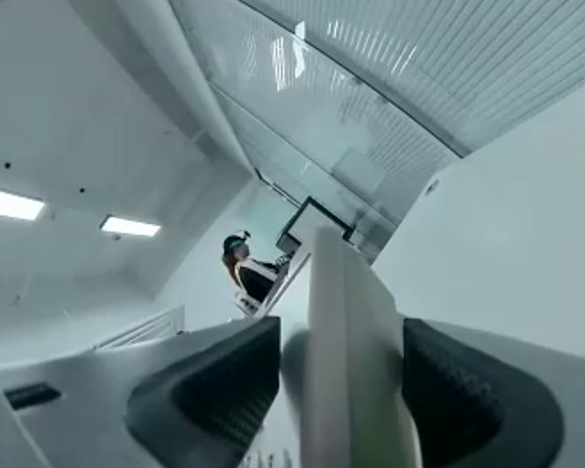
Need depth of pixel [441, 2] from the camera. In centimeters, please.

36.9

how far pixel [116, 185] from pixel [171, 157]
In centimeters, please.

99.1

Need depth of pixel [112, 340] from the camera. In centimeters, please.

309.1

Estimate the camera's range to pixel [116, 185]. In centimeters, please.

348.6

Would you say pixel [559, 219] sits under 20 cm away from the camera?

No

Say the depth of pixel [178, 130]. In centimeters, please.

380.3

